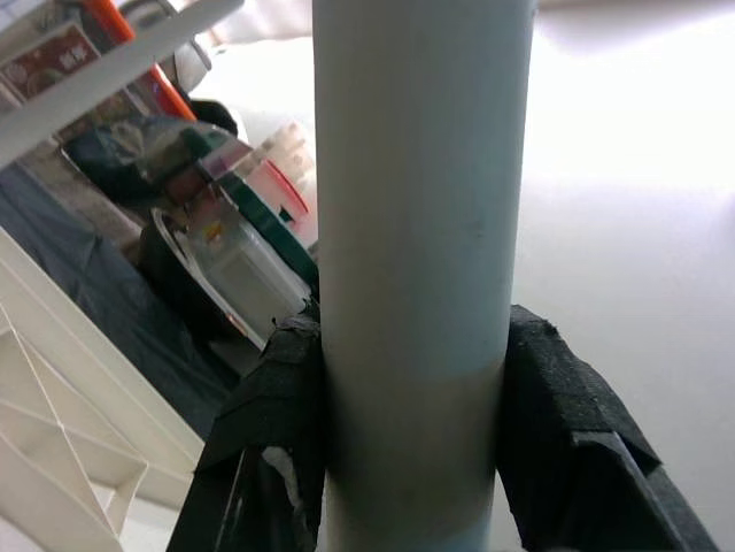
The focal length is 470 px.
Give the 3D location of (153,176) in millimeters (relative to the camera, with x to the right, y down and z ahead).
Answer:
(-538, -244, 1155)

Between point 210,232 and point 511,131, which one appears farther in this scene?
point 210,232

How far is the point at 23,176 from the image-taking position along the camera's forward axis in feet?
2.520

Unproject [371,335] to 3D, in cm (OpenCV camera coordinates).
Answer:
(0.0, 0.9, 7.0)

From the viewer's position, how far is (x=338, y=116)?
6.7 centimetres

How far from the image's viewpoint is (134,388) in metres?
0.531

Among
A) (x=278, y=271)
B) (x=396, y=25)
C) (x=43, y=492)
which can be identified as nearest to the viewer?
(x=396, y=25)

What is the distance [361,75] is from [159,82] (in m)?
1.191

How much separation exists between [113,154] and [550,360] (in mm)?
1186

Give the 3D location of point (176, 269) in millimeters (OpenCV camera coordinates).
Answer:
(-371, -11, 893)

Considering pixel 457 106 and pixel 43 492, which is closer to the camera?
pixel 457 106

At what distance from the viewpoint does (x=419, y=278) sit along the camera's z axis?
66 millimetres

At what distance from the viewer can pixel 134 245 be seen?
1.044 metres

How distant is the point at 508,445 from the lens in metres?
0.077

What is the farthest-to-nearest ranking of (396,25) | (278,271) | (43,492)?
1. (278,271)
2. (43,492)
3. (396,25)

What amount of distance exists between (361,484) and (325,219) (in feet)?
0.147

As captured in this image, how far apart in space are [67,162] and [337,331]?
1.160 meters

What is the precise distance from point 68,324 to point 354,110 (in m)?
0.550

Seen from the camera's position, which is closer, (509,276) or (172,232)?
(509,276)

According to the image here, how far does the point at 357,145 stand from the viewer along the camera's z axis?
65 mm

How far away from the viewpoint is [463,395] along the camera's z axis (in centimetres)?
7.3

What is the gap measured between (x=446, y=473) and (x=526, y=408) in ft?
0.056

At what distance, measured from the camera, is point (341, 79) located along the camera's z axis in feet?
0.214
